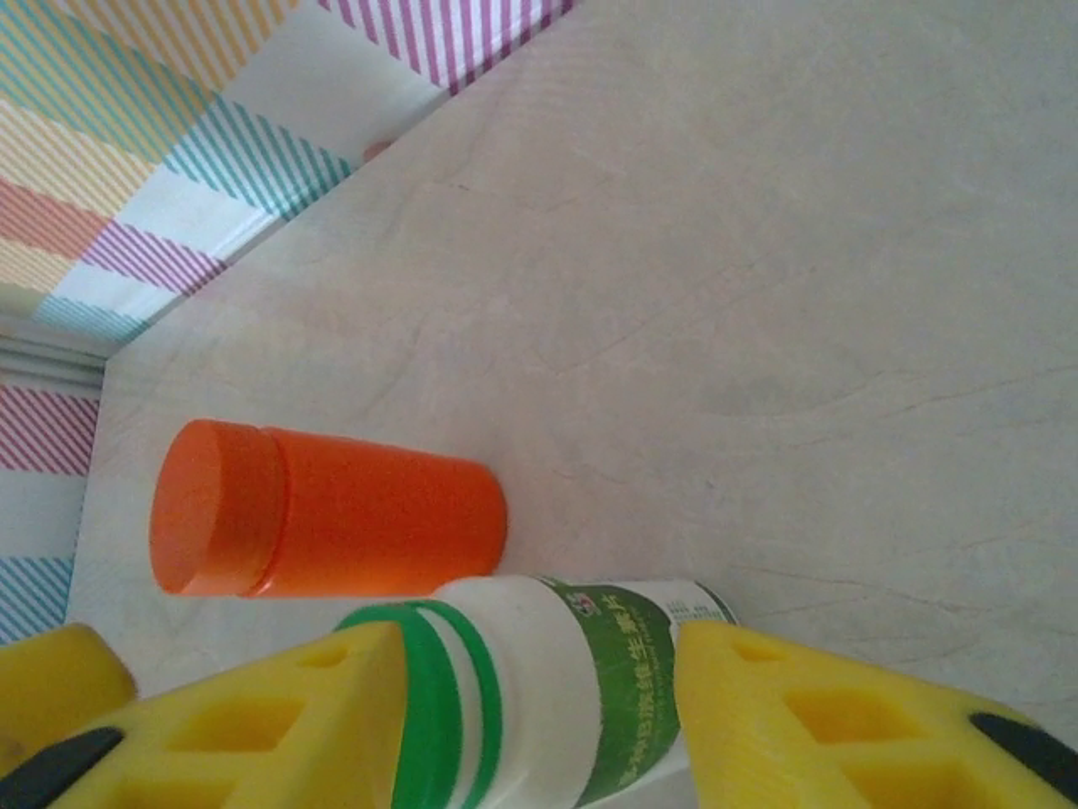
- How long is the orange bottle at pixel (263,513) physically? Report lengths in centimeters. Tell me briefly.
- About 11.6 centimeters, I think.
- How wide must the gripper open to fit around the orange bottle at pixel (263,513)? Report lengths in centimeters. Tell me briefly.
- It measures about 4.9 centimeters.
